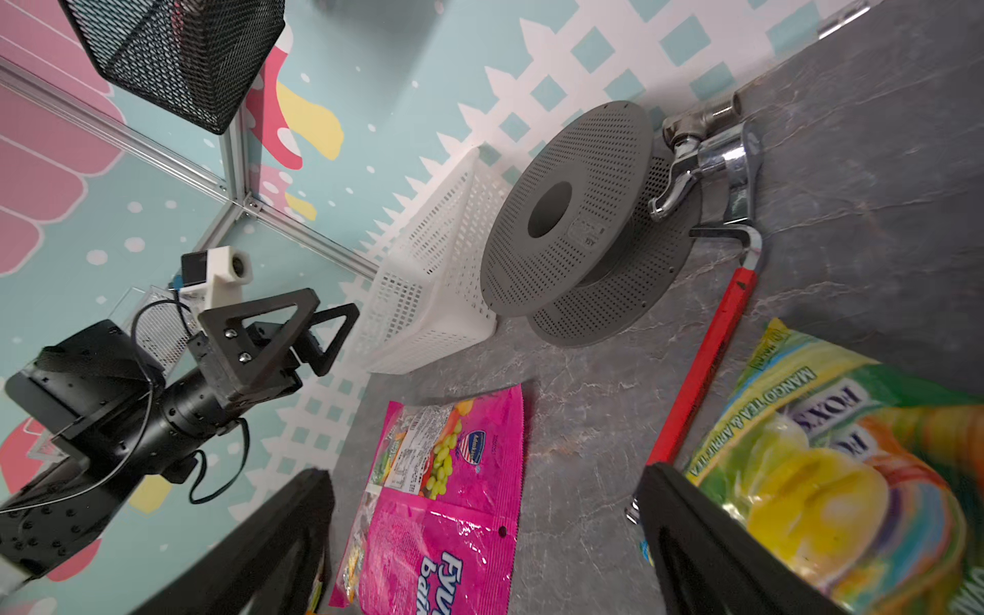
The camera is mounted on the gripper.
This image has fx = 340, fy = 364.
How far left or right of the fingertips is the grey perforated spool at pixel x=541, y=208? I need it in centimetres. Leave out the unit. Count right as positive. +5.4
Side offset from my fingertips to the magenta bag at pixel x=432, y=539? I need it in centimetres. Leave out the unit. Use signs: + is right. -4.8
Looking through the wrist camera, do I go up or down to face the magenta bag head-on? down
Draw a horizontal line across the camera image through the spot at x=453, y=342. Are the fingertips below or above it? below
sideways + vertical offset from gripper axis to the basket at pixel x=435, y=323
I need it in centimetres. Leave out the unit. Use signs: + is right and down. (-5.8, +11.0)
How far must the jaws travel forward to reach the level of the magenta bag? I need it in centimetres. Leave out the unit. 12.2
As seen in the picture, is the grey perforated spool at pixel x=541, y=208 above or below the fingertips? above
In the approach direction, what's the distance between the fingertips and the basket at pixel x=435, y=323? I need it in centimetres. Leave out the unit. 27.3
